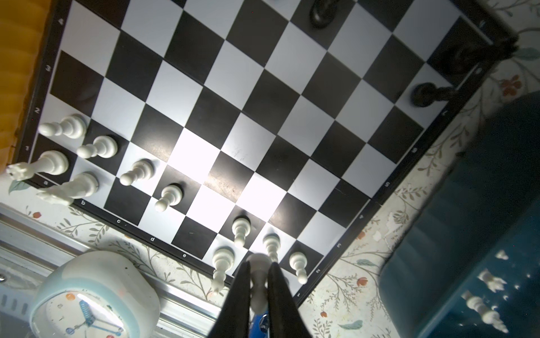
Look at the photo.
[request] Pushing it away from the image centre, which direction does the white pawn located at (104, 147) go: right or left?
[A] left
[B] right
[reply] A
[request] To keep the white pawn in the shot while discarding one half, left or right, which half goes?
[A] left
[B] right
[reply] B
